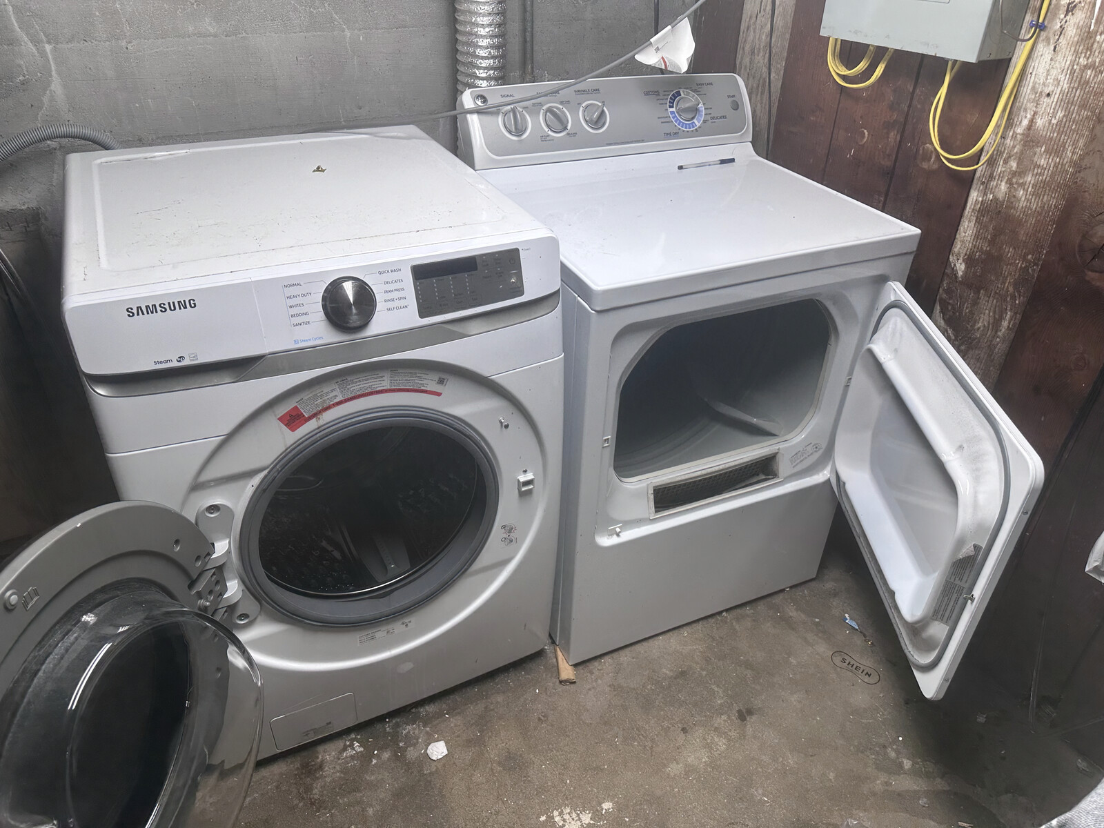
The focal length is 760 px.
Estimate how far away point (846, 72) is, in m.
1.471
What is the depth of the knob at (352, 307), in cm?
106.2
